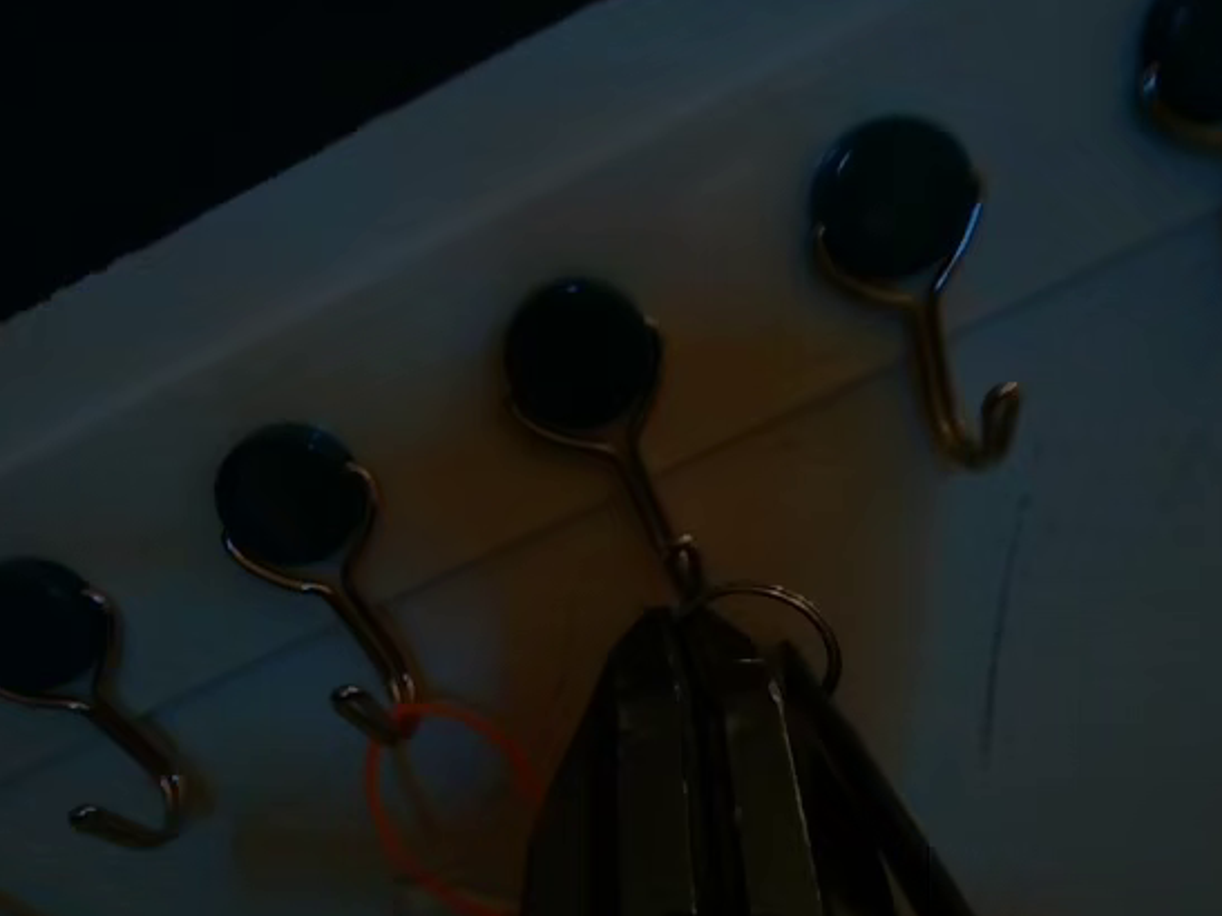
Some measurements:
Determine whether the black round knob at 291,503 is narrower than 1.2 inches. Yes.
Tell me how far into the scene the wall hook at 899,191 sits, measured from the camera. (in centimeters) 10.1 centimeters.
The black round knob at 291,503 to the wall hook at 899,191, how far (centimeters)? 8.0 centimeters.
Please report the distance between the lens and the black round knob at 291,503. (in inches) 4.3 inches.
